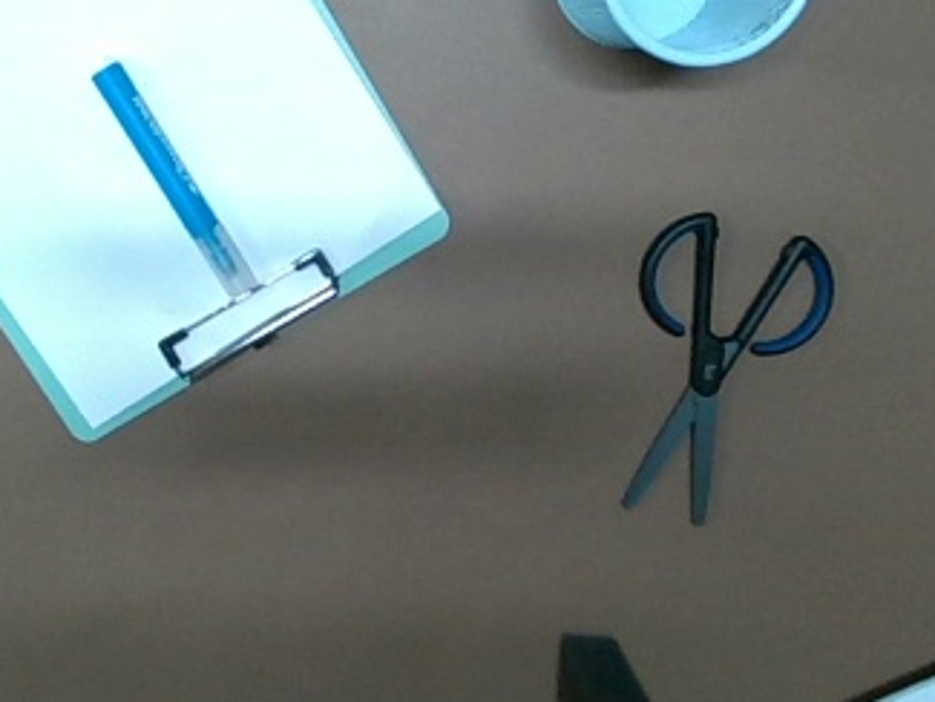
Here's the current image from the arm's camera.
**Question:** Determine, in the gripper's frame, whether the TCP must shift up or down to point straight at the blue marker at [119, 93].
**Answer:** Up

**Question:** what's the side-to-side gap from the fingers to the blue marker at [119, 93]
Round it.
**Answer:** Left by 8 cm

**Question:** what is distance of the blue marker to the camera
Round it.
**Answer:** Around 53 cm

